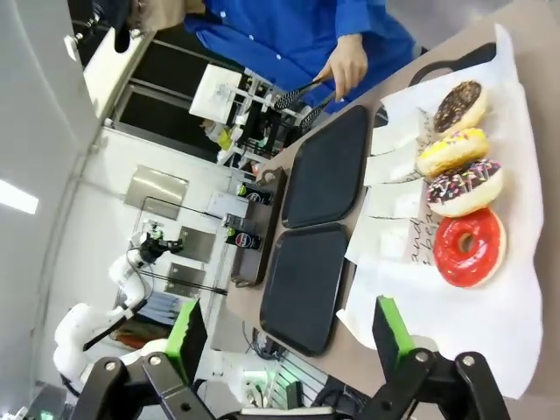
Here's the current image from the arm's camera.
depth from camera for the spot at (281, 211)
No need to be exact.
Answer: 37 inches
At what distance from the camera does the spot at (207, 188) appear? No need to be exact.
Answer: 142 inches
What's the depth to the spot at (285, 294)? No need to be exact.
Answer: 29 inches
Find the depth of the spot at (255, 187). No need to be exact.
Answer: 39 inches
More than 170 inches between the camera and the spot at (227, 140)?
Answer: no
